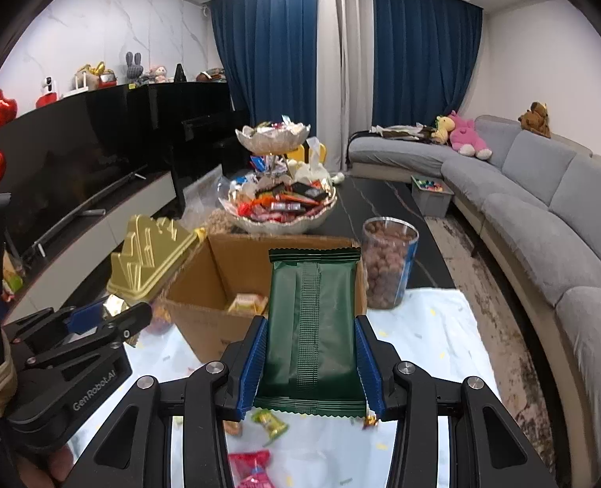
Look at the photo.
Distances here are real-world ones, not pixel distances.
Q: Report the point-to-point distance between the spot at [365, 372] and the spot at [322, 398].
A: Approx. 0.03 m.
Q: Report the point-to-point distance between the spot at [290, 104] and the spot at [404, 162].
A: Approx. 1.35 m.
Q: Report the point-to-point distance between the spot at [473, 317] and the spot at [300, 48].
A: Approx. 2.67 m.
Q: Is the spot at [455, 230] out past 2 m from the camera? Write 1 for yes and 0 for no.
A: 0
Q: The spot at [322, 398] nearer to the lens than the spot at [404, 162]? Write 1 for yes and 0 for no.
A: 1
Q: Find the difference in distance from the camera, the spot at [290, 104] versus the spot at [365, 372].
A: Approx. 2.14 m.
